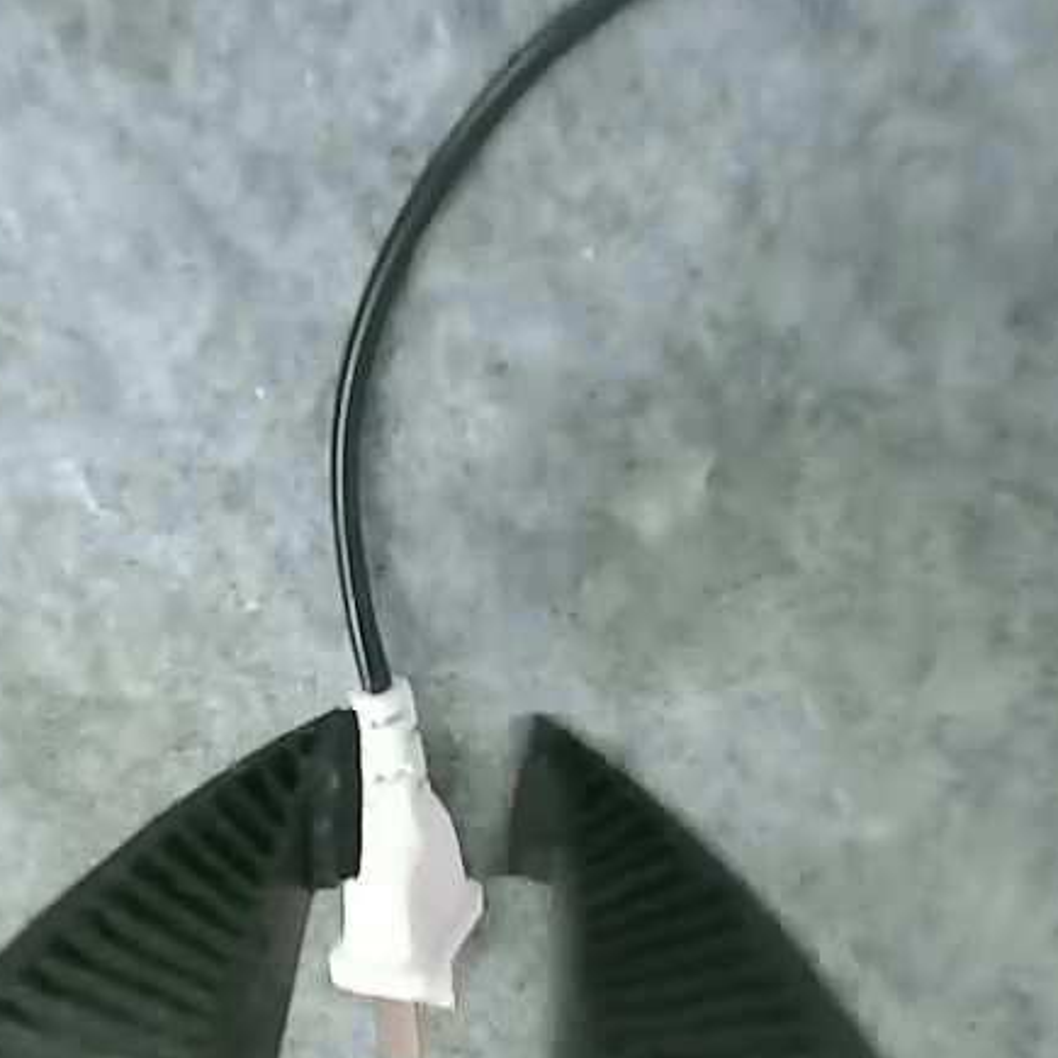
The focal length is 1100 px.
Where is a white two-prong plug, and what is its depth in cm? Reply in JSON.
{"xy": [400, 874], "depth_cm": 14.4}
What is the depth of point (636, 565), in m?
0.14
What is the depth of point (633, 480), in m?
0.14
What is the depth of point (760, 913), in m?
0.10
